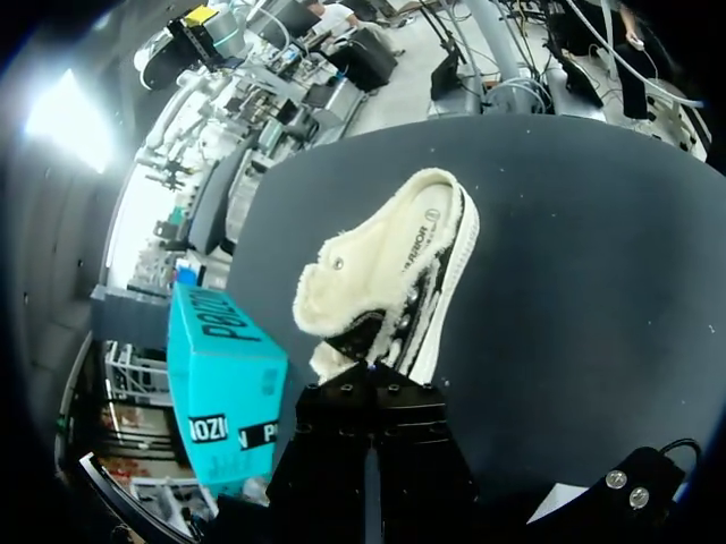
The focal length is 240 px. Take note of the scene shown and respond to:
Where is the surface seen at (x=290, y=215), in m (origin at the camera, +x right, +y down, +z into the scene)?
(-0.154, -0.122, 0.438)

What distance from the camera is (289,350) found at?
0.349m

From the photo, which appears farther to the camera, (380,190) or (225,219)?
(225,219)

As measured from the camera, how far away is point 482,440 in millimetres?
162

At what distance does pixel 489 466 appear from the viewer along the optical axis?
0.148m

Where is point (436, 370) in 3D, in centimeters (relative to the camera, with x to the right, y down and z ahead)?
(6.2, 8.6, 20.9)

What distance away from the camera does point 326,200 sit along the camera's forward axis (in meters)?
0.376

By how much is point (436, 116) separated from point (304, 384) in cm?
104.2

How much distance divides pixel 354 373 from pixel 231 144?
15.338 ft

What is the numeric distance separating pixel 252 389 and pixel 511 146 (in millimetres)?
461

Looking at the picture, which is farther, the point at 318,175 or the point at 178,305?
the point at 178,305

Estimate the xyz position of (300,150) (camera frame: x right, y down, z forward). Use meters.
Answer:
(-0.659, -1.210, 1.960)

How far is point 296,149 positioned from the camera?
6.674 feet

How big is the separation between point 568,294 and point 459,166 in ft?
0.585

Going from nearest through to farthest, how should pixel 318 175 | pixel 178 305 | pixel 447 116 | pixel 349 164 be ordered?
pixel 349 164
pixel 318 175
pixel 178 305
pixel 447 116

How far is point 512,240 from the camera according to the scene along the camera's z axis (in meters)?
0.189

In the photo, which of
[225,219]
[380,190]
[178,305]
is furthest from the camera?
[225,219]

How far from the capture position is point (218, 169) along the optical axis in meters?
1.527

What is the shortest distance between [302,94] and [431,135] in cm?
202.7

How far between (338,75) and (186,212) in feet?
8.168

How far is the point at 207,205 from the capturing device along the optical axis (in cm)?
132.8

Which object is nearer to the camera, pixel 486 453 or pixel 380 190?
pixel 486 453

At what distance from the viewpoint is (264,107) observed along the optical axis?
2679 mm
